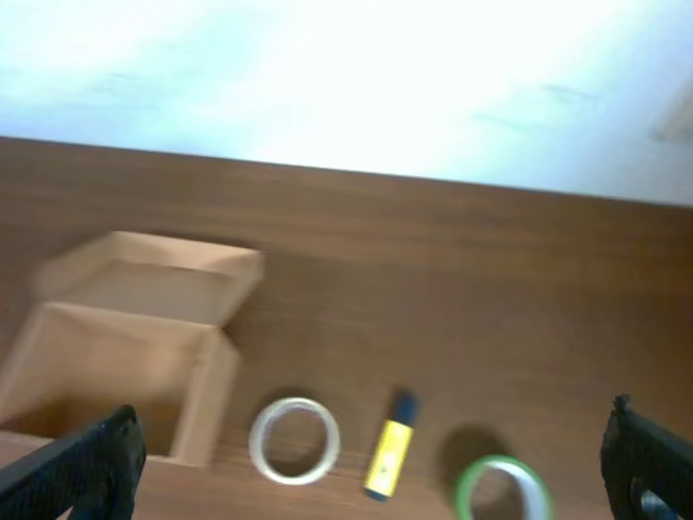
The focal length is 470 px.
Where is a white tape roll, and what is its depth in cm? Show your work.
Location: (296, 403)
Edge pixels: (250, 441), (340, 441)
Size in the image = 340 − 250 = 90 px
Real size ≈ 9.9 cm
Distance from the camera = focal length × real size / size in the image = 470 × 9.9 / 90 = 51.7 cm
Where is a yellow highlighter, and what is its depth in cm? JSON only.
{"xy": [399, 425], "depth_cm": 53.0}
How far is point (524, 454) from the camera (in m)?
0.535
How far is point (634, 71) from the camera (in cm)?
51.0
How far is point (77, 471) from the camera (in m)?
0.074
